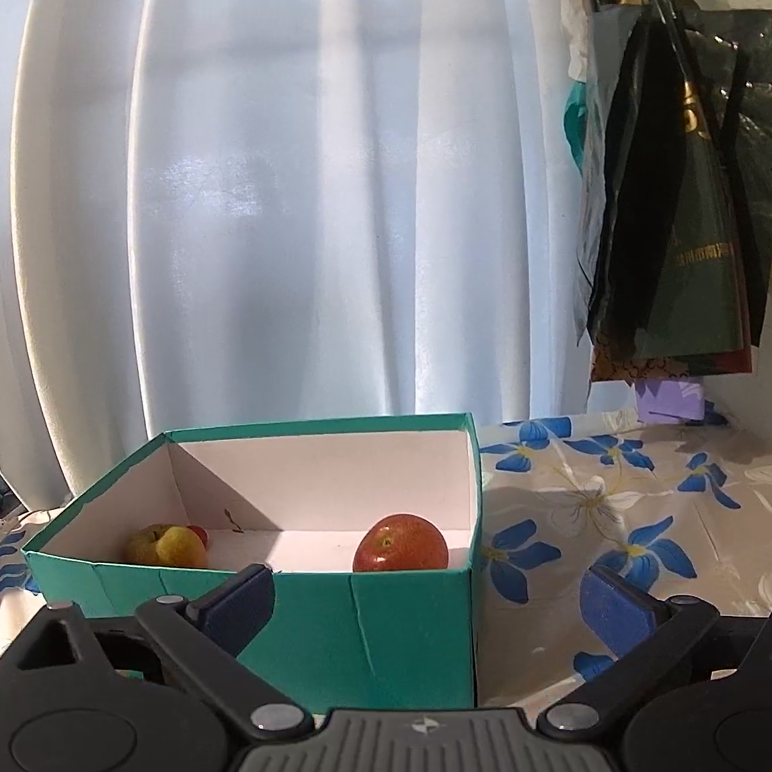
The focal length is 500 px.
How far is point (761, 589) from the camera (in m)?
0.306
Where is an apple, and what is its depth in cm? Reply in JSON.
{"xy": [403, 542], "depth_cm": 33.3}
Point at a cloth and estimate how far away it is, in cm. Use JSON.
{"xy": [694, 508], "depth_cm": 39.3}
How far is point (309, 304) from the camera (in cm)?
55.8
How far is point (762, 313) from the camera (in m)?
0.349
